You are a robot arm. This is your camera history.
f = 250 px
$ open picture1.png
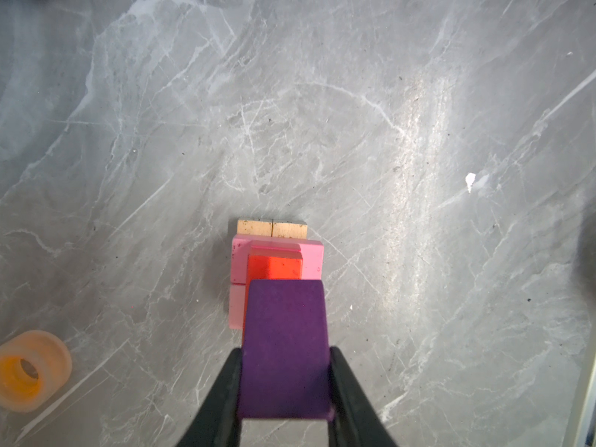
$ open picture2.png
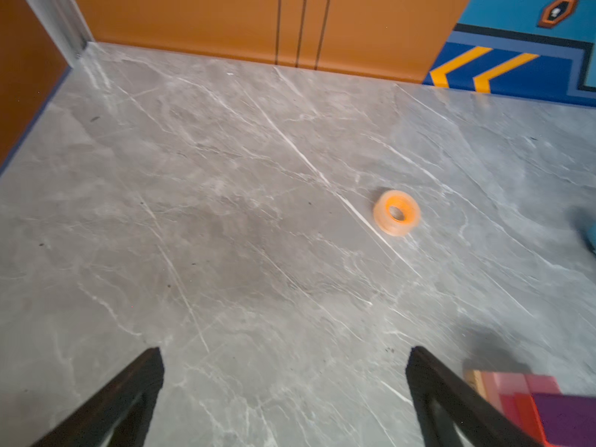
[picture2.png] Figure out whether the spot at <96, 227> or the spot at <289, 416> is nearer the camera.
the spot at <289, 416>
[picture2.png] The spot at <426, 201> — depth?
34.1 cm
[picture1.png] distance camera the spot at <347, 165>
18.8 cm
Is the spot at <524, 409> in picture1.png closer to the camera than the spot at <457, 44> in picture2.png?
yes
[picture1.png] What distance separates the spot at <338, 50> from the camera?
17.7 cm
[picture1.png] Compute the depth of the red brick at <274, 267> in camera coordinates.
13.3 cm
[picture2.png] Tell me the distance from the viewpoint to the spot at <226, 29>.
40.2 cm
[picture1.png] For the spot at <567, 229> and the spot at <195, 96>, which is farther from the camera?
the spot at <567, 229>
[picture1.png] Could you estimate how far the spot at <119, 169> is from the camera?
17.8 cm
